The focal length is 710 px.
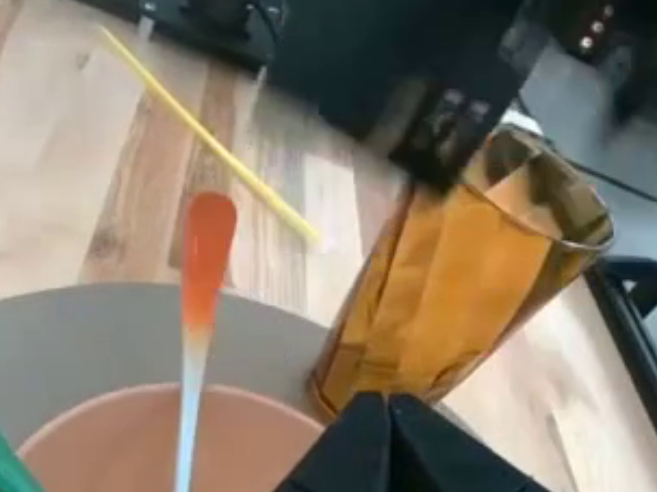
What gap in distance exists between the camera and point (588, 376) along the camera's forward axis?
527 mm

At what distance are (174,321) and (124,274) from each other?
41 millimetres

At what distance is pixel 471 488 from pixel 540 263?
0.22 meters

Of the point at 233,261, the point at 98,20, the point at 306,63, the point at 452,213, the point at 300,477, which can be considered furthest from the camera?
the point at 98,20

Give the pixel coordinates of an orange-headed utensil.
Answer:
(202,278)

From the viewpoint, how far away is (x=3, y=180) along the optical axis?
405 mm

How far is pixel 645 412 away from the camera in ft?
1.72

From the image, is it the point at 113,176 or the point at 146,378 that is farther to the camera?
the point at 113,176

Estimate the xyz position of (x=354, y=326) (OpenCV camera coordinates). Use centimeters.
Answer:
(1.3, 4.0, 34.8)

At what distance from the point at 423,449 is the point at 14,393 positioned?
268 millimetres

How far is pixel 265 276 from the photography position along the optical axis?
0.44 metres

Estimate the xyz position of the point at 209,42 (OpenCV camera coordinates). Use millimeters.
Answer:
(-103, -175, 623)

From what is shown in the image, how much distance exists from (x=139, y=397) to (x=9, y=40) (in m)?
0.37

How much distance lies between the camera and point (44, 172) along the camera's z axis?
426mm

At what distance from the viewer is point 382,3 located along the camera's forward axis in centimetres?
20.1

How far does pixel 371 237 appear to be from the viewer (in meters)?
0.53

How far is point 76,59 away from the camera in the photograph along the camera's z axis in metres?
0.54

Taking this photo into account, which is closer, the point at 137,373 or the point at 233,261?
the point at 137,373
